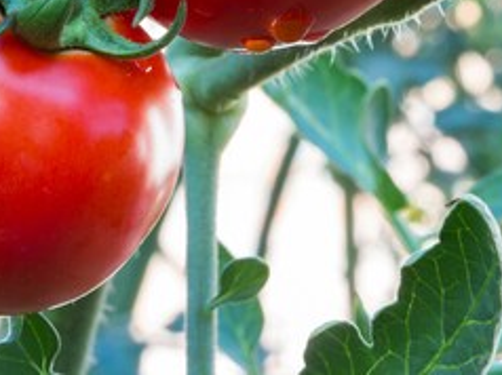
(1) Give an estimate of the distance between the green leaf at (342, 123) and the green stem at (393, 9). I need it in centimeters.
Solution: Approximately 18 cm
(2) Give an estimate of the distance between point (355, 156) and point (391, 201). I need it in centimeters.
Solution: Approximately 2 cm
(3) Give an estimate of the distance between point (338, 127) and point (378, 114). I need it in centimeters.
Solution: Approximately 2 cm
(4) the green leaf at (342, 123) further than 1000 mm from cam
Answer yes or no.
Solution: No
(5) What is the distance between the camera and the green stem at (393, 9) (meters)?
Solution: Approximately 0.52 m
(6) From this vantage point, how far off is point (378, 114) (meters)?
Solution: Approximately 0.72 m
